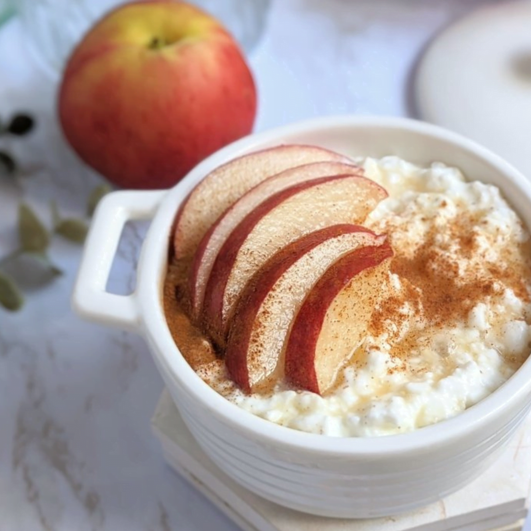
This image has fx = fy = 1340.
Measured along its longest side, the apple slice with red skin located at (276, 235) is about 2.8 inches.
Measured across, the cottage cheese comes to 3.7 inches.
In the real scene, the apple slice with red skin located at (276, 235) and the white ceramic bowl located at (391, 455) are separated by 3.5 inches, point to point.
